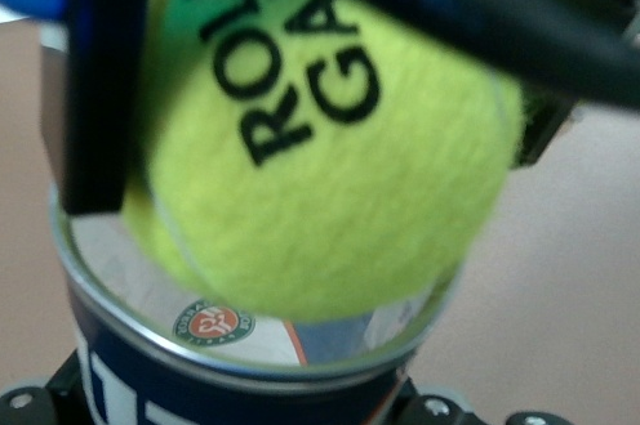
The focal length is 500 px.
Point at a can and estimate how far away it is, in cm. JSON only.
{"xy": [207, 392], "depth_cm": 8.2}
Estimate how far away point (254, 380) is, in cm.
7.9
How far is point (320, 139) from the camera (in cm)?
6.5
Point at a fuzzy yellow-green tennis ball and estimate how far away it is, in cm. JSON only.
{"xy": [324, 156], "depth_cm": 6.6}
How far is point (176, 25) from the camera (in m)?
0.065
